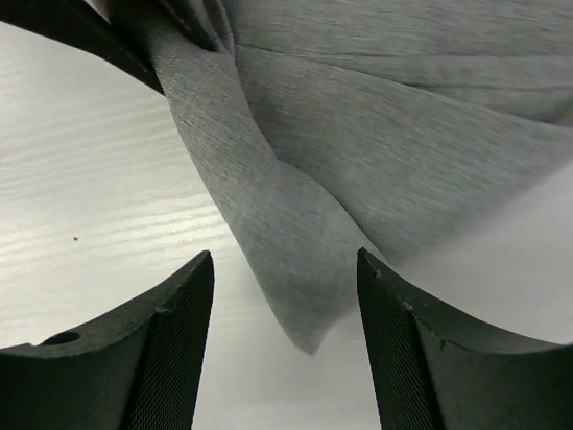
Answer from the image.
the surface at column 444, row 101 range from camera: 16.8 cm
3D dist the surface at column 364, row 167 to the surface at column 214, row 96: 6.9 cm
the surface at column 214, row 96 observed depth: 15.0 cm
measured depth of the surface at column 356, row 420: 20.2 cm
the surface at column 364, row 167 distance from lens: 17.4 cm
